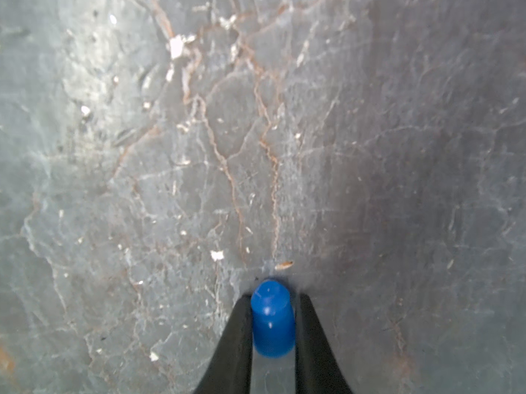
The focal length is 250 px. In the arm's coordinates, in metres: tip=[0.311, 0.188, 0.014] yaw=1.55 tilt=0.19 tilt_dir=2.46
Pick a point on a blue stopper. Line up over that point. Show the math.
Blue stopper: pixel (273, 311)
Going straight down, the gripper lands at: (270, 318)
Gap right in the picture ≈ 0.000 m
Gap up in the picture ≈ 0.010 m
Picture right, in the arm's axes = (cos(yaw), sin(yaw)) = (cos(1.55), sin(1.55)) = (0.021, 1.000)
Picture up, in the arm's axes = (-sin(yaw), cos(yaw)) = (-1.000, 0.021)
Move = gap right × picture right + gap up × picture up = 0.000 × (0.021, 1.000) + 0.010 × (-1.000, 0.021) = (-0.010, 0.000) m
Goal = tip + move = (0.311, 0.188) + (-0.010, 0.000) = (0.301, 0.188) m
Length of the move = √((-0.010)² + 0.000²) = 0.010 m
Lined up already (within 0.02 m)? 0.010 < 0.02, so yes
